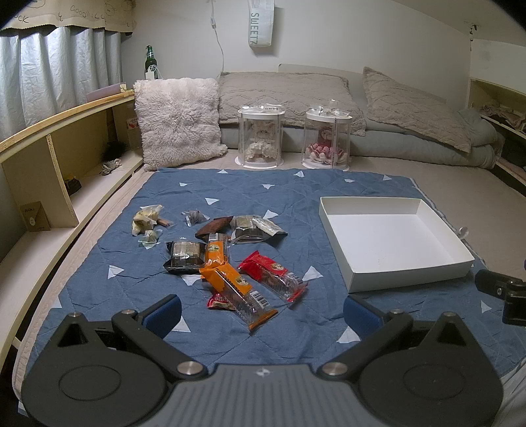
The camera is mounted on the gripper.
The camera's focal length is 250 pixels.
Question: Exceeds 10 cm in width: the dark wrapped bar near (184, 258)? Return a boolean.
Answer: false

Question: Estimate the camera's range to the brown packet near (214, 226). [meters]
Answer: approximately 0.539 m

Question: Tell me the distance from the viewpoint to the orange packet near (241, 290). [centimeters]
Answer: approximately 38.0 cm

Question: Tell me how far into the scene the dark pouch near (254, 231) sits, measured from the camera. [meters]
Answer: approximately 0.547 m

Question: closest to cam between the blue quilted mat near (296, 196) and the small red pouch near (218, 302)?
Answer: the small red pouch

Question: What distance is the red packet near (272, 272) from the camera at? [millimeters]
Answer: approximately 432 mm

